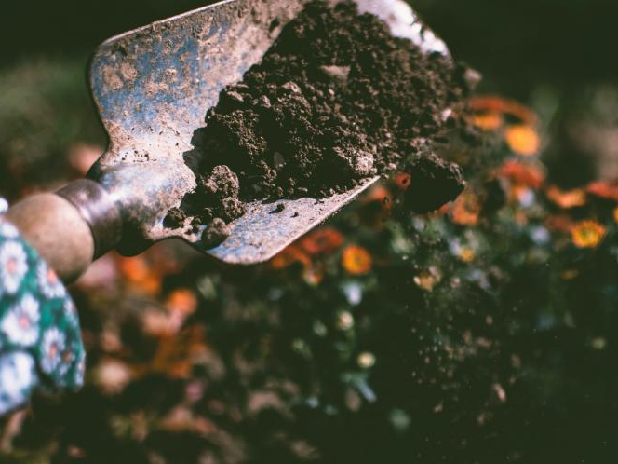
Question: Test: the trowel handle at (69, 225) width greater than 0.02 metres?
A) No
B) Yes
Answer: B

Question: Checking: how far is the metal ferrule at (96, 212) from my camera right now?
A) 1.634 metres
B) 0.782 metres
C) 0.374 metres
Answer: C

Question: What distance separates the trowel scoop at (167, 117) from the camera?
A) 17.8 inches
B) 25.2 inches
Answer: A

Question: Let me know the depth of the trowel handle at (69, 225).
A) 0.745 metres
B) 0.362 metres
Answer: B

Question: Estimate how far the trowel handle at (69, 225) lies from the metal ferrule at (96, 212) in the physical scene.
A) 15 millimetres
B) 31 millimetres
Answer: A

